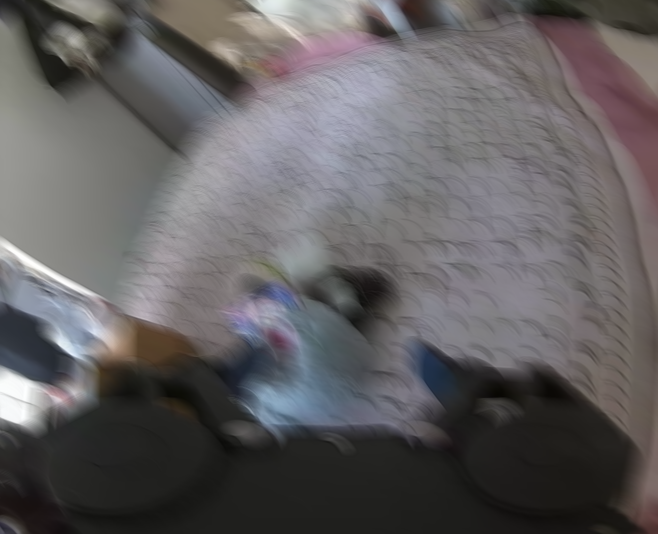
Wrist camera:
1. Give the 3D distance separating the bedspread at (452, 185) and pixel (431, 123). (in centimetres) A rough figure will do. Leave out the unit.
10
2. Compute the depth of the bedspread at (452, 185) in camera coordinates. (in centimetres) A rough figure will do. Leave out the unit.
26
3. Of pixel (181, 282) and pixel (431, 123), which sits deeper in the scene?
pixel (181, 282)
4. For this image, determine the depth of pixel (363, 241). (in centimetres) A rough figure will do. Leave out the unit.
28
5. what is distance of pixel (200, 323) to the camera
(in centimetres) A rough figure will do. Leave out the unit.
36
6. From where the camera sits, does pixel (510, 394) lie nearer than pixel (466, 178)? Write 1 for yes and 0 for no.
1
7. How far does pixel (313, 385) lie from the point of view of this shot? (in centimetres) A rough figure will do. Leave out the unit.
18
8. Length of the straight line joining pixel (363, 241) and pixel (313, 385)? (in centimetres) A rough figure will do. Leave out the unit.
14
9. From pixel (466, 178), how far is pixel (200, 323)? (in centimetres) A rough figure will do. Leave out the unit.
34
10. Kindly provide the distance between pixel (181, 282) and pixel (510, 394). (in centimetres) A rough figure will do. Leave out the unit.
44
